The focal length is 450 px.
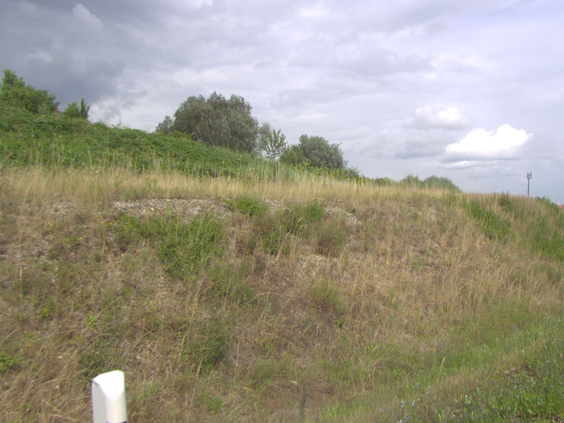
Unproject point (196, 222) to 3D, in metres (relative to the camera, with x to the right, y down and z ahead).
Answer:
(-1.35, 0.17, 7.15)

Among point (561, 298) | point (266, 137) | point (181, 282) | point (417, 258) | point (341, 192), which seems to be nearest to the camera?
point (181, 282)

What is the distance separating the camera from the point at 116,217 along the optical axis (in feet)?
22.4

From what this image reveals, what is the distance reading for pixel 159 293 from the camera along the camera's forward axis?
5.81 m

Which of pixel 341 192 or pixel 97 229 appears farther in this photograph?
pixel 341 192

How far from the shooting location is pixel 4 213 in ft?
20.3

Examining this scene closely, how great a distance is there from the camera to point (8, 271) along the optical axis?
5307 mm

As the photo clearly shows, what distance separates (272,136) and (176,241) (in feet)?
176

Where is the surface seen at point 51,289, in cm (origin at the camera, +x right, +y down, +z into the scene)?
(-262, 86, 525)

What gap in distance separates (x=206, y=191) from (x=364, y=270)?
3.53m

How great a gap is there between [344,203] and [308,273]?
3.82 meters

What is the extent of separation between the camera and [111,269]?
5.75 m

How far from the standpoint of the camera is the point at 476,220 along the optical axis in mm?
14322

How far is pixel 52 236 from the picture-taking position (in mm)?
5976

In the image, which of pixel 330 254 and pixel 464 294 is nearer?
pixel 330 254

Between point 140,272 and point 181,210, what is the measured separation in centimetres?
146

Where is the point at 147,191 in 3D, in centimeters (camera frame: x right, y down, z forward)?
(-247, -36, 845)

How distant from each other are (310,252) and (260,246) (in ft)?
3.36

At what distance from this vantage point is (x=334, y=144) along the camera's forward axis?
250 ft

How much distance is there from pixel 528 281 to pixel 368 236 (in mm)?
4487

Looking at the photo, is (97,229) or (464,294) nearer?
(97,229)

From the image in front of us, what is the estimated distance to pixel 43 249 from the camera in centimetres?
578

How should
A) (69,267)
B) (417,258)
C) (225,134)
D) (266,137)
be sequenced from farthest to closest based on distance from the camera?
(266,137)
(225,134)
(417,258)
(69,267)
